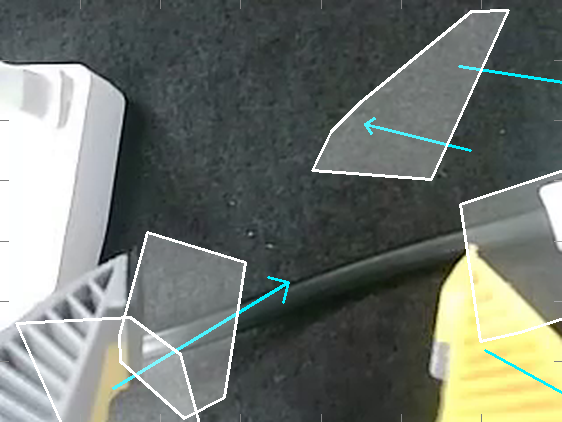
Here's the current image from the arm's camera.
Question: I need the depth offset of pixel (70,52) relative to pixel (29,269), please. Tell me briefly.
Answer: Roughly 2.7 centimeters farther from the camera.

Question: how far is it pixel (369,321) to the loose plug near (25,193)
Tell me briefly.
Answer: Around 7.0 centimeters, point to point.

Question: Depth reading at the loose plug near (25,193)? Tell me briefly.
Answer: It's 15.6 centimeters away.

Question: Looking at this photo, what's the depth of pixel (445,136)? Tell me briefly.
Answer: About 15.7 centimeters from the camera.

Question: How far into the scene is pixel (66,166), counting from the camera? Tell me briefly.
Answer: Roughly 15.6 centimeters.

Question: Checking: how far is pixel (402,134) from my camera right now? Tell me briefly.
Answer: It's about 15.9 centimeters away.

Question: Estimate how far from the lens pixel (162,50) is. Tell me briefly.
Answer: 17.5 centimeters or so.

